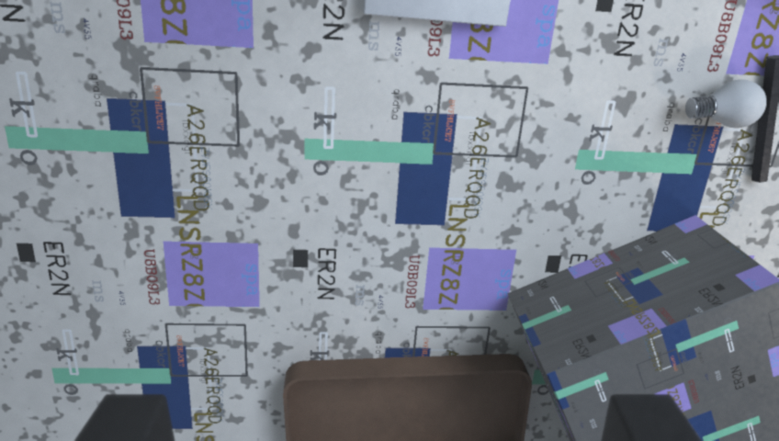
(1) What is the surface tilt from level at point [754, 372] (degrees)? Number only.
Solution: 0
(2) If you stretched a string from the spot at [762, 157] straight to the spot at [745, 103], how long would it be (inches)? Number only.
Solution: 2.0
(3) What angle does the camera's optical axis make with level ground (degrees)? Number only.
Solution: 65
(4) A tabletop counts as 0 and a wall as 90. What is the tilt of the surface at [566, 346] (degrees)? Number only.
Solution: 90
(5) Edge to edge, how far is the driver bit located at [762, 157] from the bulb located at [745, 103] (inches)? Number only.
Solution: 0.3
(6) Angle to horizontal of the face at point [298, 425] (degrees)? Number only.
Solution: 0
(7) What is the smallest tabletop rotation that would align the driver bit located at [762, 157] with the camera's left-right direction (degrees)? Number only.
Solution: 82
